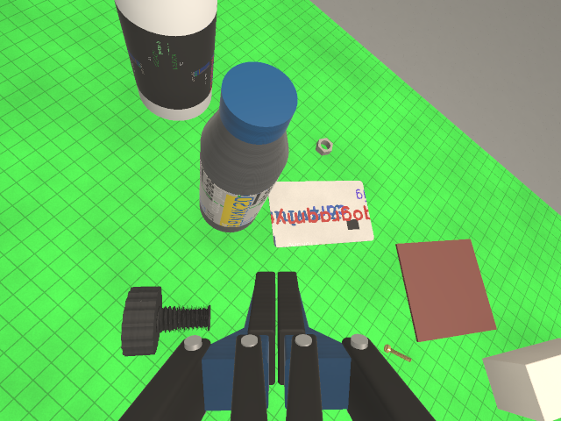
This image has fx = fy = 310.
Input: Tell me how to nudge the arm so it's aiming right at the bottle at [171, 53]. (Unit: millimeters) Roughly is fine.
Output: left: 63; up: 112
Input: How distant is the block at [528, 381] from the gripper fingertips in millimeters? Roughly is fine. Number only.
Output: 209
Input: From the tips of the fingers, how far is it to the bolt at [154, 320] in millimeters? Roughly is fine. Number only.
Output: 83
Input: Sideways distance, fingertips to the card in millimeters? Roughly is fine.
Output: right: 35
Input: How should I move — left/right, up/down — so the gripper aims at the nut in millimeters? Roughly is fine.
Output: right: 44; up: 58
Input: Work out how much the end effector should move sideways and vertically to point at the bolt at [389, 349]. (Unit: millimeters) Roughly is fine.
Output: right: 83; down: 87
Input: From the hand camera, give the card's vertical offset from the gripper centerline. (Unit: millimeters) Roughly is fine.
Output: up: 3
